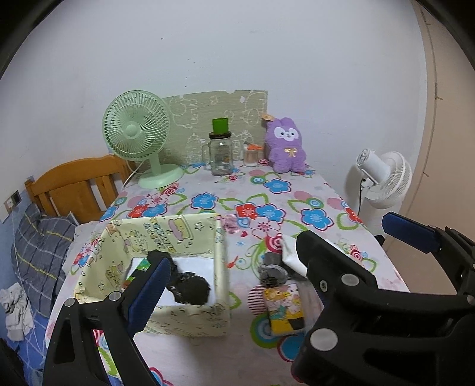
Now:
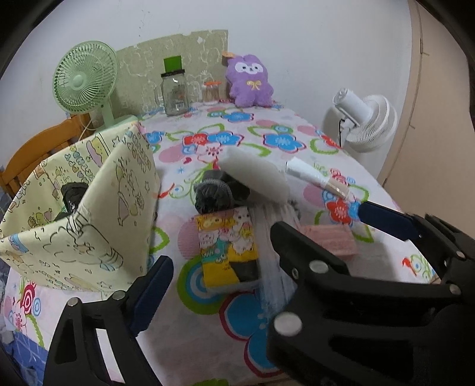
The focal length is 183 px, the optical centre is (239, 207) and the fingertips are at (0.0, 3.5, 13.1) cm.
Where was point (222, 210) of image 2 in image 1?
[280, 286]
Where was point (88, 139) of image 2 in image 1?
[171, 217]
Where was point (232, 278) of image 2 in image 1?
[288, 328]
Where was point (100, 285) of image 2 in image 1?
[198, 334]
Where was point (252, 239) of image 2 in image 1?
[300, 305]
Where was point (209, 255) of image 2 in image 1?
[275, 314]
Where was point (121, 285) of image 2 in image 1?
[215, 333]
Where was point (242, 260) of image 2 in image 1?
[294, 318]
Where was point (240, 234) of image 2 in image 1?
[292, 302]
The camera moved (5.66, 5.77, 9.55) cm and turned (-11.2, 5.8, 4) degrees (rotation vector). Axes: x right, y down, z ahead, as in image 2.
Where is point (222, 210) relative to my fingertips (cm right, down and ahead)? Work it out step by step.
In image 1: (280, 286)
Lens distortion: too large to triangulate
Depth by eye ≈ 17.1 cm
Right of the camera = (x − centre x) × depth / focal length = (222 − 239) × 17.1 / 183 = -1.6 cm
Down from the camera = (y − centre y) × depth / focal length = (210 − 207) × 17.1 / 183 = 0.3 cm
Offset = (right, down, depth) − fingertips = (-1.6, 0.3, 17.1) − (0.0, 3.5, 13.1) = (-1.6, -3.2, 4.0) cm
Between the fingers? no
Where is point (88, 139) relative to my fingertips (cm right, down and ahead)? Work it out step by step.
In image 1: (171, 217)
Lens distortion: too large to triangulate
Depth by eye ≈ 15.7 cm
Right of the camera ≈ -18.7 cm
Down from the camera ≈ -8.4 cm
Offset = (right, down, depth) − fingertips = (-18.7, -8.4, 15.7) − (0.0, 3.5, 13.1) = (-18.7, -11.9, 2.6) cm
Between the fingers? no
